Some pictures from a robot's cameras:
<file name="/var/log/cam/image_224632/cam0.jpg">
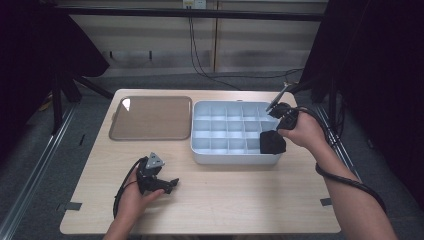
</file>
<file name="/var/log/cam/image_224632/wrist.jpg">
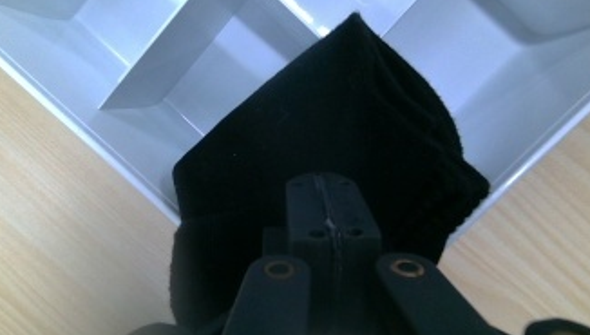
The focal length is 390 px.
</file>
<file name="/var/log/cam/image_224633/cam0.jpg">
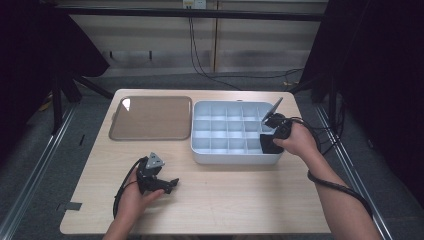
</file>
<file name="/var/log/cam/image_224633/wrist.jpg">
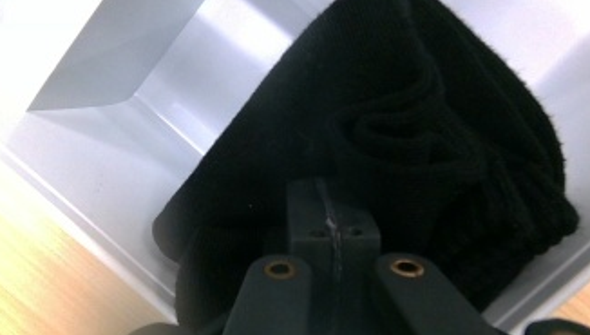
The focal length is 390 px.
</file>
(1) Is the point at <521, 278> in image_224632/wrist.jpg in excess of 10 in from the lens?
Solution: No.
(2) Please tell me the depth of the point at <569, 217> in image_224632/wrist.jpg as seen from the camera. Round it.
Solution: Around 8 in.
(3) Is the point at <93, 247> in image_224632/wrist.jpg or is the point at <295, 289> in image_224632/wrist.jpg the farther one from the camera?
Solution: The point at <93, 247> in image_224632/wrist.jpg.
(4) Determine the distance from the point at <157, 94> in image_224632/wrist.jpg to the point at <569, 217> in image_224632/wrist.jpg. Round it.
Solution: Around 9 in.
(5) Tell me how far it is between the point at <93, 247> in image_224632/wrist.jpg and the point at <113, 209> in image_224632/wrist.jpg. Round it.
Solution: Around 1 in.
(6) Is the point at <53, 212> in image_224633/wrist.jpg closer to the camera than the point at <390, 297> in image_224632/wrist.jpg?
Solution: No.
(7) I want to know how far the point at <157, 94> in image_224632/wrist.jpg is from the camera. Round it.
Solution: Around 8 in.
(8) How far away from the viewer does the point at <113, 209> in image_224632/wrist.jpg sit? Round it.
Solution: Around 8 in.
